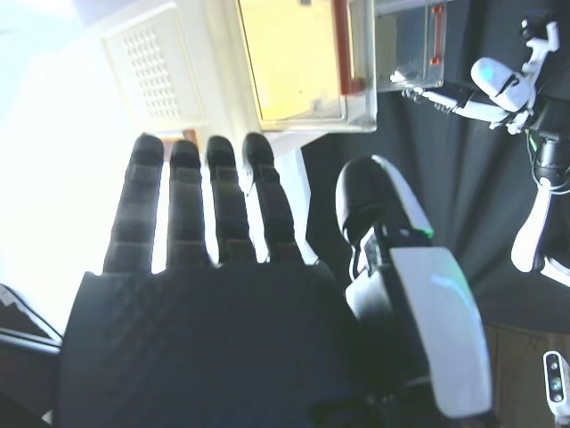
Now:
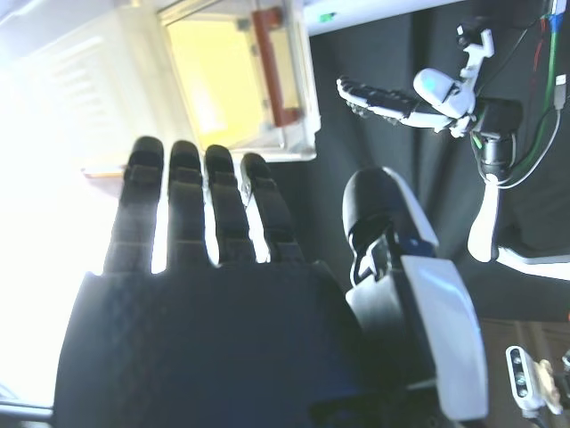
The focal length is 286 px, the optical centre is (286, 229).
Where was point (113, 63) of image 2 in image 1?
[185, 28]
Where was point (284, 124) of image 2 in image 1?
[349, 94]
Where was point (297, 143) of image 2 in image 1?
[358, 114]
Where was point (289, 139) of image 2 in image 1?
[351, 110]
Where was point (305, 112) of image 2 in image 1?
[371, 83]
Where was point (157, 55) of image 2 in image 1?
[227, 22]
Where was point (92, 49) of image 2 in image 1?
[165, 13]
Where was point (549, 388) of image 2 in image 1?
out of view
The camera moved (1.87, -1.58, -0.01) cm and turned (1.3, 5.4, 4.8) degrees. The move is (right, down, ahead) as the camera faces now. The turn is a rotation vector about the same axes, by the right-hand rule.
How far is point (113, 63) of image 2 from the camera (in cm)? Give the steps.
Same point in image 1: (185, 28)
Lens distortion: too large to triangulate
Depth ≈ 18.7 cm
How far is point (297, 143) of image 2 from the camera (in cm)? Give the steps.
Same point in image 1: (358, 114)
Lens distortion: small
With the camera's turn undone = (358, 114) rotated by (-1.3, -5.4, -4.8) degrees = (320, 119)
Parallax in y = 119 - 143 = -24 px
Pixels from centre = 119 - 229 = -110 px
Depth = (focal length · move down - pixels from centre · move ahead) / parallax = (286 · (-1.58) - (-110) · (-0.01)) / (-24) = (-451.88 - 1.1) / (-24) = -452.98 / (-24) = 18.9 cm
